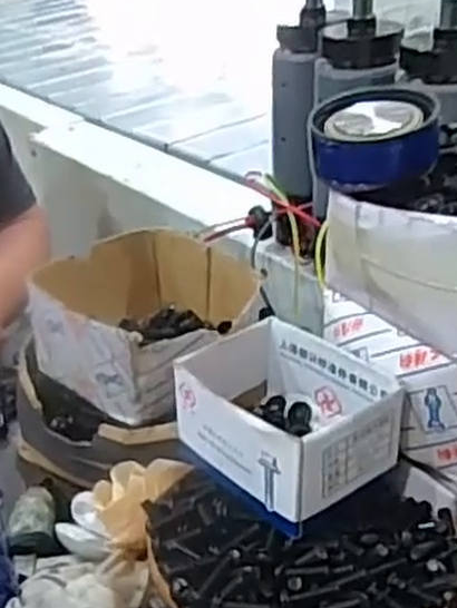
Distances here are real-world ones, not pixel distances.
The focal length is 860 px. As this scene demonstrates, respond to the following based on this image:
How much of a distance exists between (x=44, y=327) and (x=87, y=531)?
0.164 meters

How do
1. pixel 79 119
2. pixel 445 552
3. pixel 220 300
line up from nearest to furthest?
pixel 445 552
pixel 220 300
pixel 79 119

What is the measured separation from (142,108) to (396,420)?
3.325 feet

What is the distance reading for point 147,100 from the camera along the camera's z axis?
57.21 inches

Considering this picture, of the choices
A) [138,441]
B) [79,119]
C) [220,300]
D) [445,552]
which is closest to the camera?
[445,552]

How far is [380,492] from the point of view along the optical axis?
1.712ft

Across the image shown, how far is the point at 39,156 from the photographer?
4.365 ft

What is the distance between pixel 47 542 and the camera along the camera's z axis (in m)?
0.593

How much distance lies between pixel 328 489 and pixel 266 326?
13.8cm

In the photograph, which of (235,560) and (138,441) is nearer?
(235,560)

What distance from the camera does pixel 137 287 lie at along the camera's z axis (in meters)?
0.770

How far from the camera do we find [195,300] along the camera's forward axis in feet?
2.462

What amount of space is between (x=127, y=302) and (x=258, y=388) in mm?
215

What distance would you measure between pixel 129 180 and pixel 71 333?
50.9 centimetres

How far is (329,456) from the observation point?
47.0 centimetres

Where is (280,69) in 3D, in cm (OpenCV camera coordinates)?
(4.5, -21.4, 83.7)

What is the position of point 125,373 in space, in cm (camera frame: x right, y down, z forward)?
(-7.5, 5.0, 61.3)

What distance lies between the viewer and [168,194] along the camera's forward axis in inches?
40.99

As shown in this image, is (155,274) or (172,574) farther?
(155,274)

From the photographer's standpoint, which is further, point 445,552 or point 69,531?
point 69,531

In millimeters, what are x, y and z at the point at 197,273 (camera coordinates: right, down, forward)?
(-27, -25, 734)

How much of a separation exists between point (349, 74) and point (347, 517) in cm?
41.4

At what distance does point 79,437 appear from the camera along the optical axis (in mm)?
631
